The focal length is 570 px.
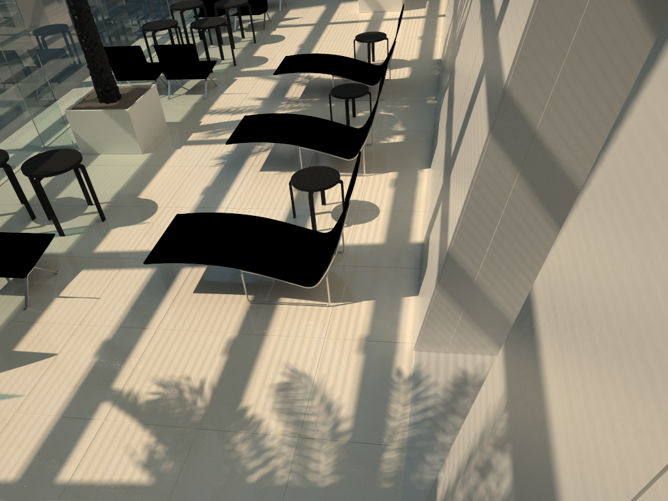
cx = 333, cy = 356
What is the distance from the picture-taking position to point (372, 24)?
12.4m

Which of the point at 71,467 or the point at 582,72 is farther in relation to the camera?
the point at 71,467

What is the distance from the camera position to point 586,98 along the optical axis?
333 cm

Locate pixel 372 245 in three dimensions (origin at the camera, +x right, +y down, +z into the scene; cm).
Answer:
(42, -121, 620)

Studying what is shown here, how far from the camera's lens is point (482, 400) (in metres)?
2.30

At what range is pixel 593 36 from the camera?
311 centimetres

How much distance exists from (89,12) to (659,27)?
737 centimetres

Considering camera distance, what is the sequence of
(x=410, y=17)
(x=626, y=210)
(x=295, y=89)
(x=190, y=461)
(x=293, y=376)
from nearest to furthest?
(x=626, y=210) → (x=190, y=461) → (x=293, y=376) → (x=295, y=89) → (x=410, y=17)

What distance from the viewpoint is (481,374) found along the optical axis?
4.71m

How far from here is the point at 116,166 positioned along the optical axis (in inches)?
321

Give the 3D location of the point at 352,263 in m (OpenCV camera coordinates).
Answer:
(0.20, -0.98, 5.99)

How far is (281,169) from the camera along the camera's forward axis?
25.2 feet

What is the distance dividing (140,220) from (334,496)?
466cm

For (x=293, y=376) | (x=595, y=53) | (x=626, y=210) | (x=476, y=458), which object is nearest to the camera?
(x=626, y=210)

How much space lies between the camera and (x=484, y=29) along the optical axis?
16.1 ft

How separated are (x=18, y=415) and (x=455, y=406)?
361 cm

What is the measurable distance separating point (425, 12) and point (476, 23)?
8.43 meters

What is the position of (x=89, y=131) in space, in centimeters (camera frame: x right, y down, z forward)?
(-355, -327, 827)

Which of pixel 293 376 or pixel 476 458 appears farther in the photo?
pixel 293 376

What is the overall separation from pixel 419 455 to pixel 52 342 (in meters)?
3.64

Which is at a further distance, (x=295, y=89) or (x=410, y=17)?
(x=410, y=17)

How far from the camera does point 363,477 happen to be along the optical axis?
4.08 metres

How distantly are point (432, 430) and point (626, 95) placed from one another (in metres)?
2.50
